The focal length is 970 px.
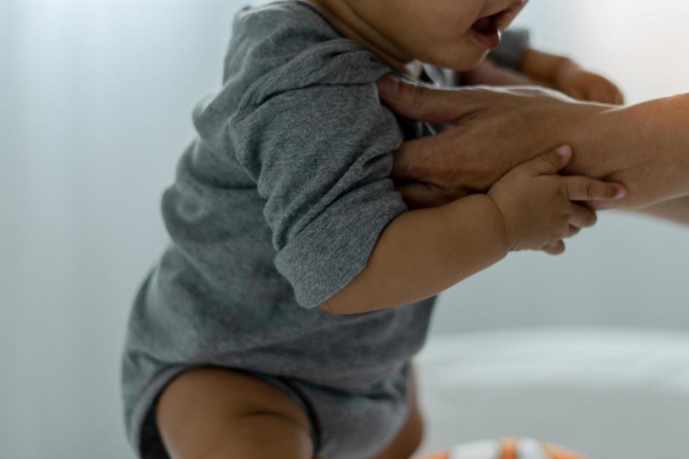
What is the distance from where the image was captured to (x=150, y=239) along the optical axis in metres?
1.91

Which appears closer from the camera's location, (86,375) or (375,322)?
(375,322)

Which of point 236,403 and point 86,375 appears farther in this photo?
point 86,375

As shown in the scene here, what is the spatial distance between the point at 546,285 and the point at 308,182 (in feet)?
4.22

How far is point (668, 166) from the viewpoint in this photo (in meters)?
0.73

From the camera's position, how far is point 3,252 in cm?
191

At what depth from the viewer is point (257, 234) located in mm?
837

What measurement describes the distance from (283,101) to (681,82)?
4.19 ft

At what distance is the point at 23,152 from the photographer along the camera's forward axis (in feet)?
6.24

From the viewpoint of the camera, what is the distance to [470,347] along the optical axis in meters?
1.51

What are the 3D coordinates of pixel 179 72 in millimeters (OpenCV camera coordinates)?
(-318, -302, 1887)

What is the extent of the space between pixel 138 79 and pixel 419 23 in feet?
3.95

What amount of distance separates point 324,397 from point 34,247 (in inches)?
45.4

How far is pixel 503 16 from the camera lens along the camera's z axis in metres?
0.80

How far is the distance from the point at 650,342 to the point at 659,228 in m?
0.47

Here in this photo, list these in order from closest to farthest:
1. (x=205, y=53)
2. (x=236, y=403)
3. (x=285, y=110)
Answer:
(x=285, y=110) → (x=236, y=403) → (x=205, y=53)

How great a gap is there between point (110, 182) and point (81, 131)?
0.12 metres

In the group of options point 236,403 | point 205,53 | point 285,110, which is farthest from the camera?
point 205,53

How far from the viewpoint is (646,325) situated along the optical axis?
1.90 m

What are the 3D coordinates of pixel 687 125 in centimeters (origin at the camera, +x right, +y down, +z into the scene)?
(26, -8, 72)

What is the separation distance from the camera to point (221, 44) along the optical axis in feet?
6.18

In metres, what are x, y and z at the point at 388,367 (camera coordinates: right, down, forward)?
(0.04, 0.13, 0.94)
